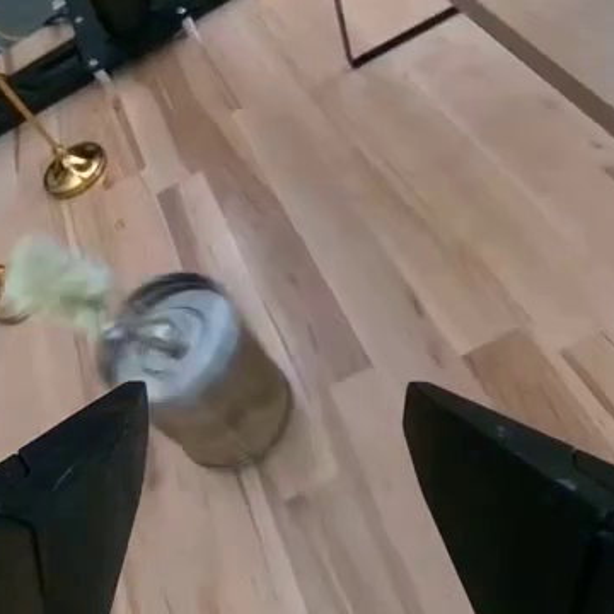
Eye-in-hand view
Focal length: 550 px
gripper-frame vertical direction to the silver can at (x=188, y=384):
down
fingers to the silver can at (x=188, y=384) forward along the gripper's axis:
13.2 cm
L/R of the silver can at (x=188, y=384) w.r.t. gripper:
left
